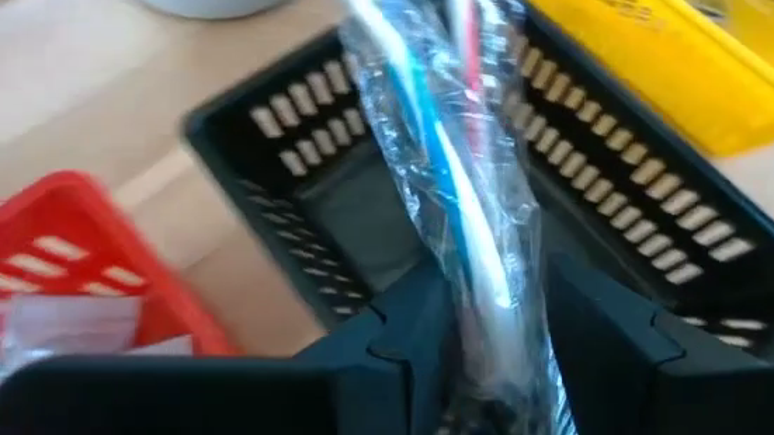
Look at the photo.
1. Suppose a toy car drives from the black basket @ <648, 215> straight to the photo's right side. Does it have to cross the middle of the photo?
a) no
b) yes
a)
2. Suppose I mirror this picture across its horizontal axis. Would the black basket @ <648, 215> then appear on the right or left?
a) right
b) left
a)
